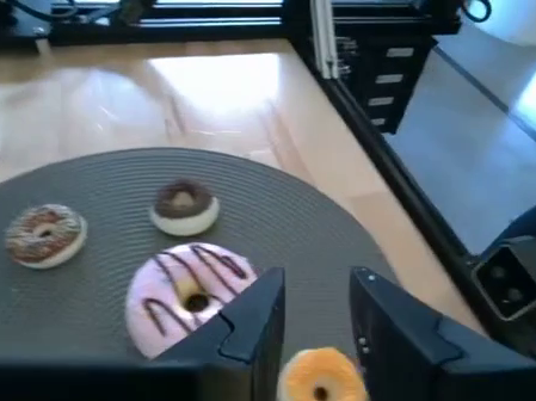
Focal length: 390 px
How big is the gap between the gripper tips and the orange donut @ (x=322, y=388), in centimetres? Answer: 11.4 centimetres
